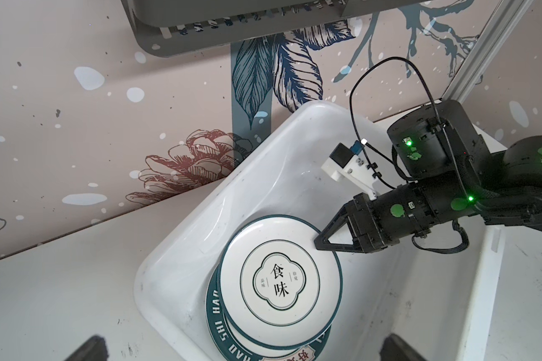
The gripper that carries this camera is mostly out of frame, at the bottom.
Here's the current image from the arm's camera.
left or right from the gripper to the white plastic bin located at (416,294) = right
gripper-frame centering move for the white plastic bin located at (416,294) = right 26.8 cm and down 24.1 cm
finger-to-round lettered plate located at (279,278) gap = 35.4 cm
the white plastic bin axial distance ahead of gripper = 25.0 cm
